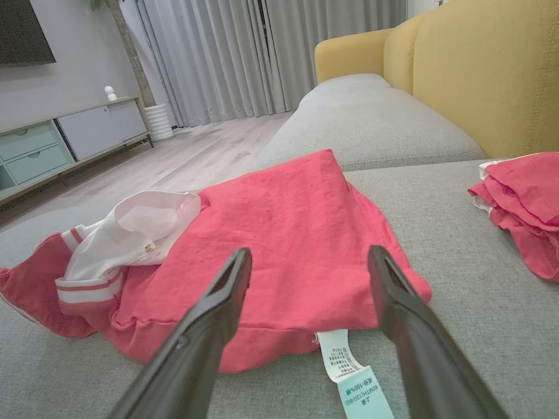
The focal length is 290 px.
Query: Verify: the spot at pixel x=248, y=25 has smaller depth from the camera than the garment seen at x=282, y=233. (yes/no)
Result: no
Query: What depth would a depth sensor at the camera report for the spot at pixel x=242, y=86 in cm?
Result: ~371.4 cm
Query: How far is the garment seen at x=282, y=233 to the spot at pixel x=242, y=86 in cm?
Result: ~380.1 cm
Query: Given the spot at pixel x=133, y=36 and the spot at pixel x=3, y=155, return the one closer to the camera.
Result: the spot at pixel x=3, y=155
Query: Give the range difference of the spot at pixel x=515, y=121 relative to the spot at pixel x=271, y=330. I need it in cm.
Result: ~35.6 cm
Query: Give me the depth of the spot at pixel x=129, y=365. I need it in cm.
Result: ~20.9 cm
